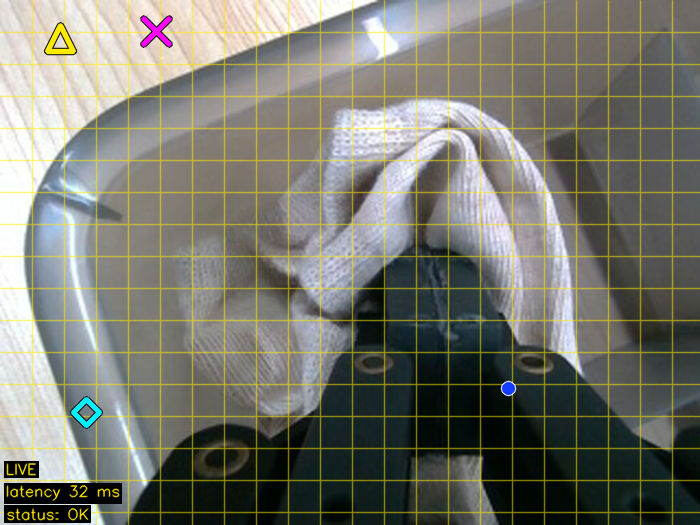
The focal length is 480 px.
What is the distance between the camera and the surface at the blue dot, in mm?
Close to 65 mm.
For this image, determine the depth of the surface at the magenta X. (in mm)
That's 157 mm.
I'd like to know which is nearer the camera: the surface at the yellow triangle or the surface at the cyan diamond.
The surface at the cyan diamond is nearer the lens.
